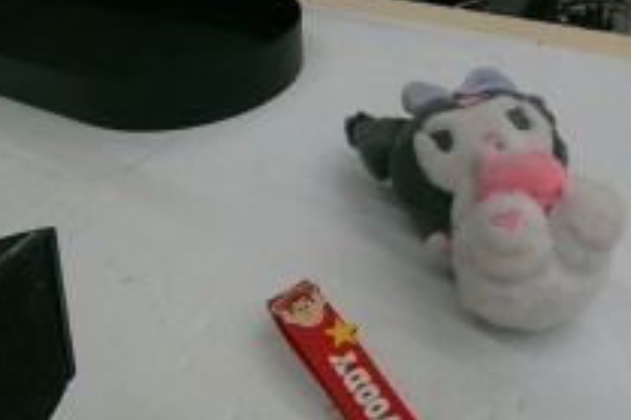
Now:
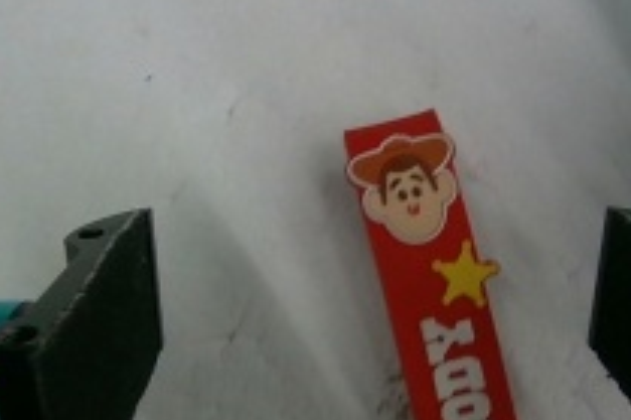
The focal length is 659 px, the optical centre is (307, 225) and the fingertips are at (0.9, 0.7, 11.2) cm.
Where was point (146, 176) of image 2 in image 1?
[169, 362]
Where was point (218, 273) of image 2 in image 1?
[220, 390]
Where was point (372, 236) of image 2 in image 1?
[292, 329]
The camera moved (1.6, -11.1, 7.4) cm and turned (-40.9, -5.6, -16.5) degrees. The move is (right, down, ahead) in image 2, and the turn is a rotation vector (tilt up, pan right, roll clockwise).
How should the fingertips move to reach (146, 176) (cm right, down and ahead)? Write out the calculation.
Same point in image 1: (169, 362)
Lens distortion: small
Without the rotation = (169, 362) rotated by (40.9, 5.6, 16.5) degrees = (261, -178)
Parallax in y = -178 − 176 = -354 px
Pixels from centre = -178 − 225 = -403 px
Depth = (focal length × move down − pixels from centre × move ahead) ÷ parallax = (659 × (-11.1) − (-403) × 7.4) ÷ (-354) = (-7314.9 − (-2982.2)) ÷ (-354) = -4332.7 ÷ (-354) = 12.2 cm
Right of the camera = (x − centre x) × depth ÷ focal length = (146 − 307) × 12.2 ÷ 659 = -3.0 cm
Down from the camera = (y − centre y) × depth ÷ focal length = (176 − 225) × 12.2 ÷ 659 = -0.9 cm
Offset = (right, down, depth) − fingertips = (-3.0, -0.9, 12.2) − (0.9, 0.7, 11.2) = (-3.9, -1.6, 1.0) cm
Would the fingertips close on that exact spot? maybe
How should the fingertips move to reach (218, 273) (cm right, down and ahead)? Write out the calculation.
Same point in image 1: (220, 390)
Lens distortion: small
Without the rotation = (220, 390) rotated by (40.9, 5.6, 16.5) degrees = (309, -127)
Parallax in y = -127 − 273 = -400 px
Pixels from centre = -127 − 225 = -352 px
Depth = (focal length × move down − pixels from centre × move ahead) ÷ parallax = (659 × (-11.1) − (-352) × 7.4) ÷ (-400) = (-7314.9 − (-2604.8)) ÷ (-400) = -4710.1 ÷ (-400) = 11.8 cm
Right of the camera = (x − centre x) × depth ÷ focal length = (218 − 307) × 11.8 ÷ 659 = -1.6 cm
Down from the camera = (y − centre y) × depth ÷ focal length = (273 − 225) × 11.8 ÷ 659 = 0.9 cm
Offset = (right, down, depth) − fingertips = (-1.6, 0.9, 11.8) − (0.9, 0.7, 11.2) = (-2.5, 0.2, 0.6) cm
Would the fingertips close on that exact spot? maybe
